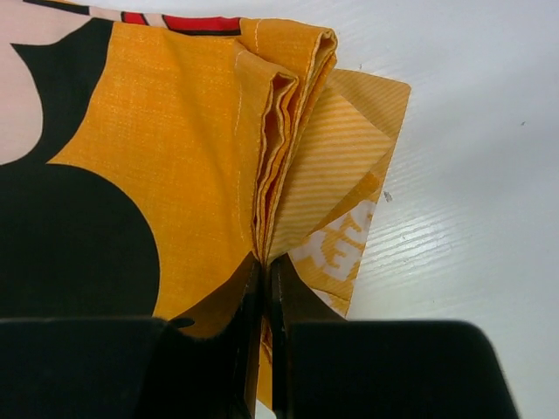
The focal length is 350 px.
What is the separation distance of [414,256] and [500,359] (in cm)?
8.7

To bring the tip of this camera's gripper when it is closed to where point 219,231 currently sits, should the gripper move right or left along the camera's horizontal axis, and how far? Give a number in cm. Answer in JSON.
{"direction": "left", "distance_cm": 3.0}

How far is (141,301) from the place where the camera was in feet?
0.682

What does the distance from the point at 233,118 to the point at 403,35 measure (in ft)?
0.351

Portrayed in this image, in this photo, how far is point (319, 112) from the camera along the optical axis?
13.6 centimetres

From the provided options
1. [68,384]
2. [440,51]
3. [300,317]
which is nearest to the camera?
[68,384]

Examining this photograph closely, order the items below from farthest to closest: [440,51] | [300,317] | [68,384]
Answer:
[440,51]
[300,317]
[68,384]

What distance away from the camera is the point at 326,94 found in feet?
0.449

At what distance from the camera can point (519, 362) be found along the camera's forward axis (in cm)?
21.6

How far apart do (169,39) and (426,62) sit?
14.6 centimetres

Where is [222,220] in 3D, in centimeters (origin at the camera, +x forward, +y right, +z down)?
(19.8, -3.4, 0.5)

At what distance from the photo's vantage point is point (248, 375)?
0.215 ft

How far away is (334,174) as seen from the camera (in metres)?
0.140

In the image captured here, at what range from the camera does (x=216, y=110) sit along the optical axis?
0.194 metres

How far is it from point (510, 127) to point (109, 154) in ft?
0.759

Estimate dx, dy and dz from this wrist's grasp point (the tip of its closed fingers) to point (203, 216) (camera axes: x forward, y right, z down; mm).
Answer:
(50, -40, -16)

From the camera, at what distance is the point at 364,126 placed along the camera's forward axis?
5.56 inches

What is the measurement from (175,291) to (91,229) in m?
0.063

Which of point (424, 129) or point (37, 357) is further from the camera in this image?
point (424, 129)

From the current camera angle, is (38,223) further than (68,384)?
Yes

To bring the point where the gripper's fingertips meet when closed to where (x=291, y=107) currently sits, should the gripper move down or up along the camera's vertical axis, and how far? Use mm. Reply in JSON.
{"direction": "up", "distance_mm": 58}

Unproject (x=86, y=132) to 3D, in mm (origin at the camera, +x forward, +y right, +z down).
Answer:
(200, -114, -47)

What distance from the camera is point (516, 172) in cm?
19.8

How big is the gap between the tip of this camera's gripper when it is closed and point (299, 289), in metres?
0.053

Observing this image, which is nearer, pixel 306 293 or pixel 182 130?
pixel 306 293

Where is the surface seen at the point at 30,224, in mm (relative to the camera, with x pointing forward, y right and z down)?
(208, -153, 8)

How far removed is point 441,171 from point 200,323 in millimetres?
178
